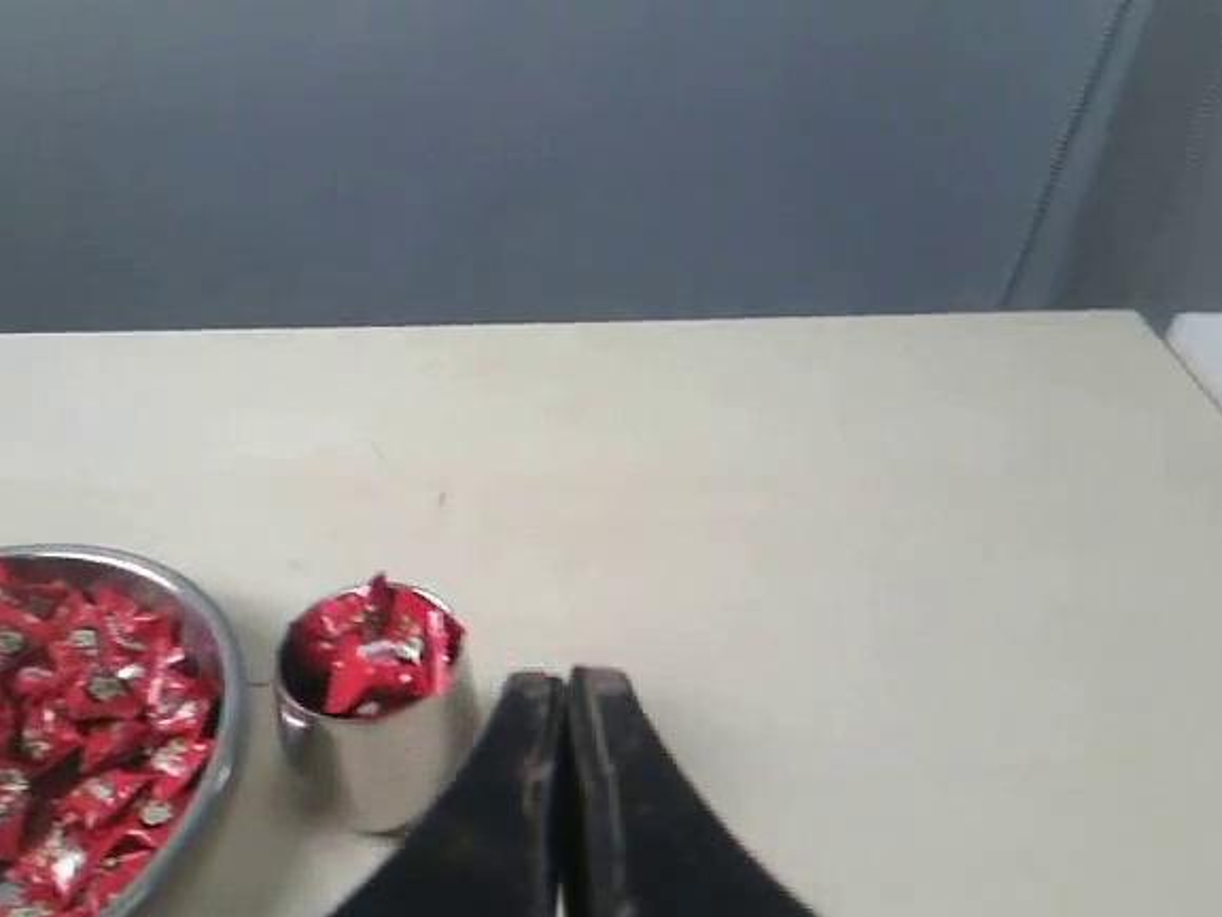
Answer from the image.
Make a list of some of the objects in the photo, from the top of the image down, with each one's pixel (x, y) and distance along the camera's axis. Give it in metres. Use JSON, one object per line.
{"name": "red wrapped candy", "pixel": [30, 682], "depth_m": 0.440}
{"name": "red wrapped candy", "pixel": [98, 693], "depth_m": 0.421}
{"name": "red wrapped candy", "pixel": [47, 737], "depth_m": 0.418}
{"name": "red wrapped candy", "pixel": [115, 741], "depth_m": 0.414}
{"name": "red wrapped candy", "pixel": [175, 763], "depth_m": 0.400}
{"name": "metal cup", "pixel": [387, 771], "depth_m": 0.366}
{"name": "red wrapped candy", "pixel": [96, 801], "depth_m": 0.392}
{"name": "red wrapped candy", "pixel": [149, 824], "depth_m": 0.388}
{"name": "red wrapped candy", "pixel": [62, 860], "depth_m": 0.377}
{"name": "red wrapped candy", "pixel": [113, 875], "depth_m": 0.371}

